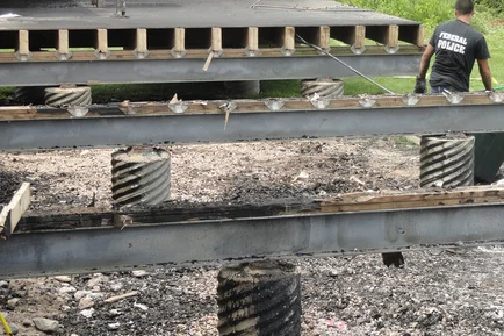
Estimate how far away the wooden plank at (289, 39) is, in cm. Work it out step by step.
Edges: (288, 26), (287, 55)
Real size ~ 36.8 cm
Size in the image = sqrt((288 - 287)**2 + (55 - 26)**2) = 29 px
Focal length ~ 1110 px
Distance = focal length * real size / size in the image = 1110 * 36.8 / 29 = 1408.6 cm
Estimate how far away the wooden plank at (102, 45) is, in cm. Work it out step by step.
Edges: (101, 28), (101, 59)
Real size ~ 36.8 cm
Size in the image = 59 - 28 = 31 px
Distance = focal length * real size / size in the image = 1110 * 36.8 / 31 = 1317.7 cm
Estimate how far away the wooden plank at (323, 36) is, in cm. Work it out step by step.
Edges: (324, 25), (324, 49)
Real size ~ 30.7 cm
Size in the image = 49 - 25 = 24 px
Distance = focal length * real size / size in the image = 1110 * 30.7 / 24 = 1419.9 cm
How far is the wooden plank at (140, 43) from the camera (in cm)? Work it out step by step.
Edges: (141, 28), (141, 58)
Real size ~ 36.1 cm
Size in the image = 58 - 28 = 30 px
Distance = focal length * real size / size in the image = 1110 * 36.1 / 30 = 1335.7 cm
